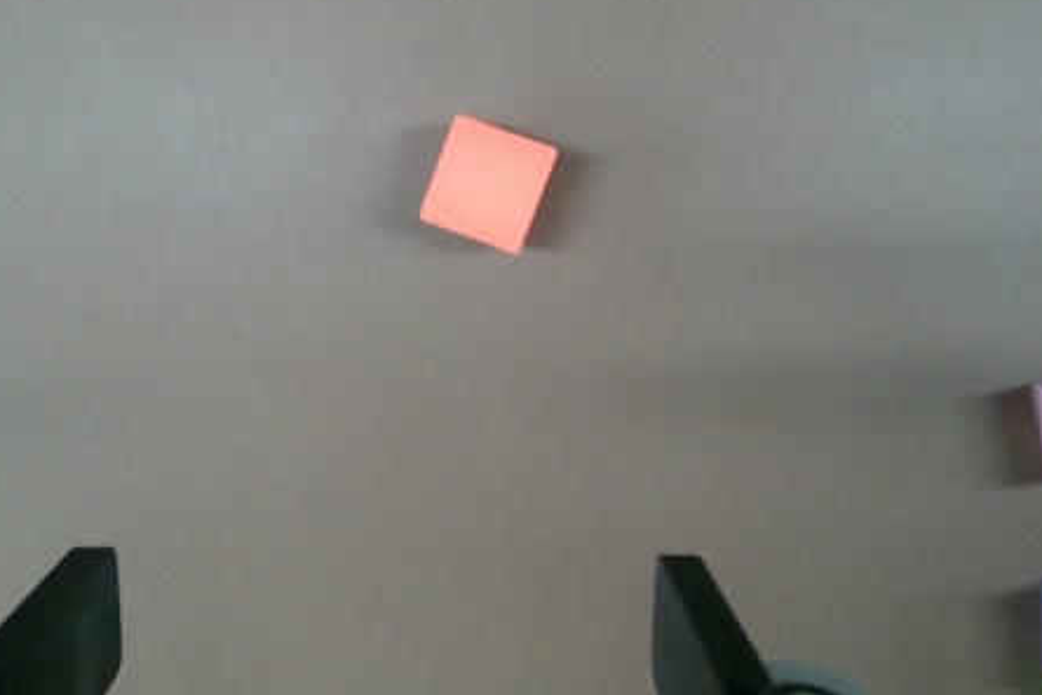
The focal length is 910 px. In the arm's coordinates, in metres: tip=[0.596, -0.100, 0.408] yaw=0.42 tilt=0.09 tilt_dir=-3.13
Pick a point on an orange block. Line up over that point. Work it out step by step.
Orange block: at (489, 181)
Going straight down, the gripper lands at: (488, 321)
Gap right in the picture: about 0.005 m
Gap up in the picture: about 0.085 m
Picture right, in the arm's axes = (cos(yaw), sin(yaw)) = (cos(0.42), sin(0.42)) = (0.913, 0.408)
Picture up, in the arm's axes = (-sin(yaw), cos(yaw)) = (-0.408, 0.913)
Move = gap right * picture right + gap up * picture up = 0.005 * (0.913, 0.408) + 0.085 * (-0.408, 0.913) = (-0.030, 0.080) m
Goal = tip + move = (0.596, -0.100) + (-0.030, 0.080) = (0.566, -0.020) m
Length of the move = sqrt((-0.030)^2 + 0.080^2) = 0.085 m
Lined up before moving (within 0.02 m)? 0.085 >= 0.02, so no
